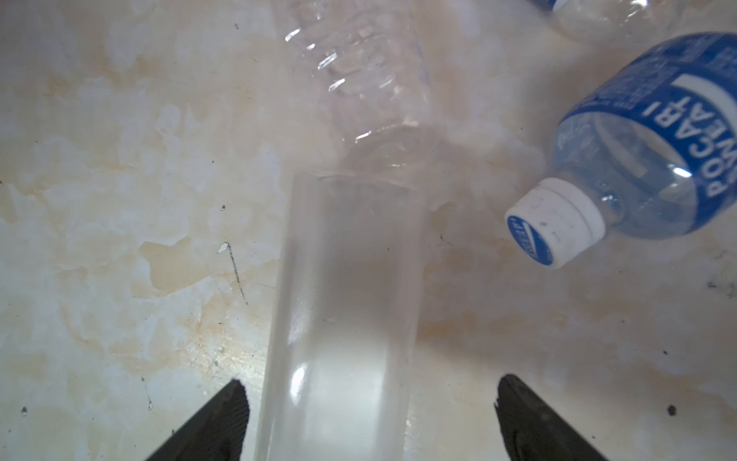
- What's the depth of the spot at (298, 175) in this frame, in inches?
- Maybe 6.5 in.
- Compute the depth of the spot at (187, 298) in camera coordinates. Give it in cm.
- Looks like 16.5 cm.
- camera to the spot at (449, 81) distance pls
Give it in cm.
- That's 16.1 cm.
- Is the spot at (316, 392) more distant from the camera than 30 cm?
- No.
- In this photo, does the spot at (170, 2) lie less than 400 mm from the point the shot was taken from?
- Yes.
